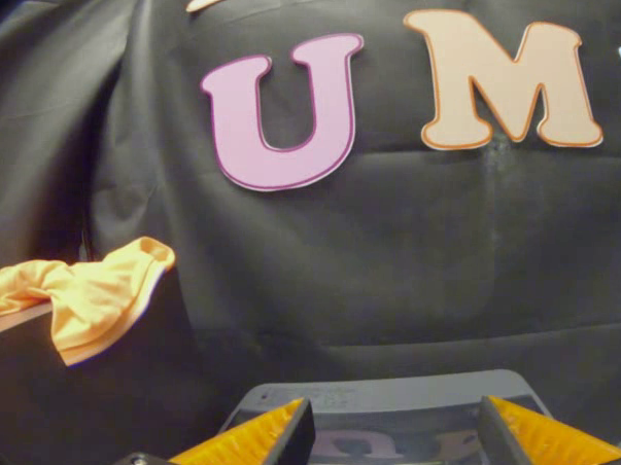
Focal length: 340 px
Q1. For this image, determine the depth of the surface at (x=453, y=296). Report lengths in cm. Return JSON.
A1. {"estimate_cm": 56.6}

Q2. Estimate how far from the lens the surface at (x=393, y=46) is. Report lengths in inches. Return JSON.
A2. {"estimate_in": 21.6}

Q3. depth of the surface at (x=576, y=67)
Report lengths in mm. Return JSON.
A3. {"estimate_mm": 447}

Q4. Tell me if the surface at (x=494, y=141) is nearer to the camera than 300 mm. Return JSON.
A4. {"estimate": false}

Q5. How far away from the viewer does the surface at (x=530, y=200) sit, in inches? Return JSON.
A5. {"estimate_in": 20.2}

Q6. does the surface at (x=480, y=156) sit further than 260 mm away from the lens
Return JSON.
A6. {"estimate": true}

